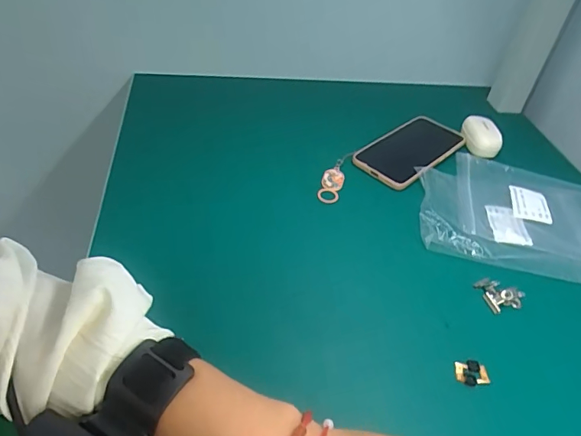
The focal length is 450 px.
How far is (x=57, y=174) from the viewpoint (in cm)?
78.0

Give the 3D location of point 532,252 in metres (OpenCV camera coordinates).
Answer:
(0.253, 0.036, 0.472)

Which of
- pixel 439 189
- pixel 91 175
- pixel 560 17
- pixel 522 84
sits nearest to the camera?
pixel 439 189

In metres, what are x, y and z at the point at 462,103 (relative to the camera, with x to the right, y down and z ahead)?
(0.291, -0.193, 0.763)

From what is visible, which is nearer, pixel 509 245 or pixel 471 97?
pixel 509 245

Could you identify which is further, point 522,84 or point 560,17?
point 522,84

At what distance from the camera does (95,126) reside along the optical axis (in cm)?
69.3

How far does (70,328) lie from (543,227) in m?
0.479

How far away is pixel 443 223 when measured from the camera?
19.07 inches

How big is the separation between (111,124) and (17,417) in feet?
1.771

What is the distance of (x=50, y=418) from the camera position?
0.241 meters

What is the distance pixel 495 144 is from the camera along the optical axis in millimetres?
588

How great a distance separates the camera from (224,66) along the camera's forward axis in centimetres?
63.4

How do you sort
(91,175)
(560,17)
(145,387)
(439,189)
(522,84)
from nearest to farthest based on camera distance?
(145,387) < (439,189) < (560,17) < (522,84) < (91,175)

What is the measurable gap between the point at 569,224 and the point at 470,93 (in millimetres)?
337

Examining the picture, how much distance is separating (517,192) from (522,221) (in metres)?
0.050

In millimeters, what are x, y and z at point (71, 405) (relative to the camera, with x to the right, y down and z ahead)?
(-119, 102, 246)

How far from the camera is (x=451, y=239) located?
469 mm

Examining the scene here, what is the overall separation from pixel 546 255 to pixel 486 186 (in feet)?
0.374

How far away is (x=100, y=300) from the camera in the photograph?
0.250m

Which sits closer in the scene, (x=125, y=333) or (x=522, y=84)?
(x=125, y=333)

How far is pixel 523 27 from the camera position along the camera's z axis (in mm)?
651

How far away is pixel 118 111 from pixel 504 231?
0.554 metres
